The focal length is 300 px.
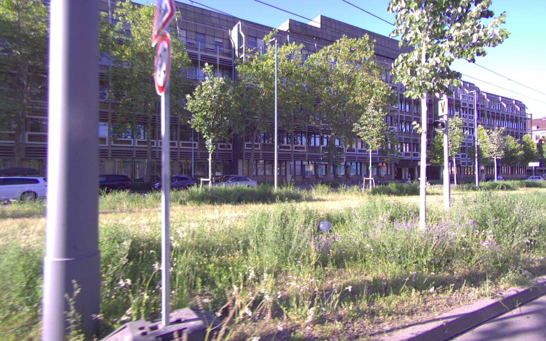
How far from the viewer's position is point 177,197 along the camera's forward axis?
12.8m

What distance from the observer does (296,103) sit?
32824 millimetres

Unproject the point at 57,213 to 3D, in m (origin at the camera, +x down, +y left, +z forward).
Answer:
(1.24, 6.49, 9.06)

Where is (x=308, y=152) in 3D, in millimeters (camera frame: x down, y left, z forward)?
(-2606, -5270, 45296)

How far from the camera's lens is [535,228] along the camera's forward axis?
571 cm

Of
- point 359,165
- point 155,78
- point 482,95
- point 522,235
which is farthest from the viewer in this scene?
point 482,95

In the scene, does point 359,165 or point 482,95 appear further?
point 482,95

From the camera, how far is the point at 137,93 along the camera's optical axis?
24.4m

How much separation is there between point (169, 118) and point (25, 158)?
15.0 metres

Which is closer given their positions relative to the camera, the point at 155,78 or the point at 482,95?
the point at 155,78

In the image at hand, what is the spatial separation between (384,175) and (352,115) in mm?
24845

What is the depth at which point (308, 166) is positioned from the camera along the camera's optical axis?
47.1 meters

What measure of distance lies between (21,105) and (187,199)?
20631 mm

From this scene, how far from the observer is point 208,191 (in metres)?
12.9

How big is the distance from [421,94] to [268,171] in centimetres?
3737

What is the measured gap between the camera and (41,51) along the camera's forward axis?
2.30m

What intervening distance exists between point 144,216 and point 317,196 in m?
8.63

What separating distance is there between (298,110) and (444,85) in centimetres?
2747

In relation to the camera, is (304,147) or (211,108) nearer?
(211,108)

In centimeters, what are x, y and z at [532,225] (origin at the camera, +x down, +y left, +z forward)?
(90, -442, 527)

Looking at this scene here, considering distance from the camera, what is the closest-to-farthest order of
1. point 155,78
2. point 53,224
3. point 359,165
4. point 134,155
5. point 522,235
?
point 155,78 → point 522,235 → point 53,224 → point 134,155 → point 359,165

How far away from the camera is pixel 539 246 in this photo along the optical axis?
17.2ft

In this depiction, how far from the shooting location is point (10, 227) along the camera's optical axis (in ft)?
21.3
